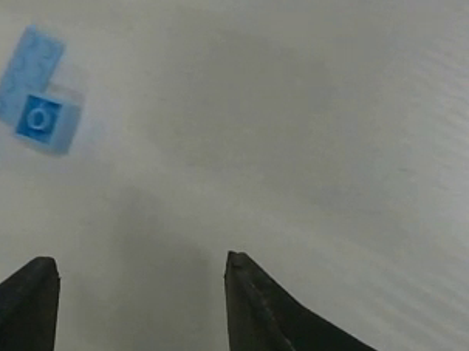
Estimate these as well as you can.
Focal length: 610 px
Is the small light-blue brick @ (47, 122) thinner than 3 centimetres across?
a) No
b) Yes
b)
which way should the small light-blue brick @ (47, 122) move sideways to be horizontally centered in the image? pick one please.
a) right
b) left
a)
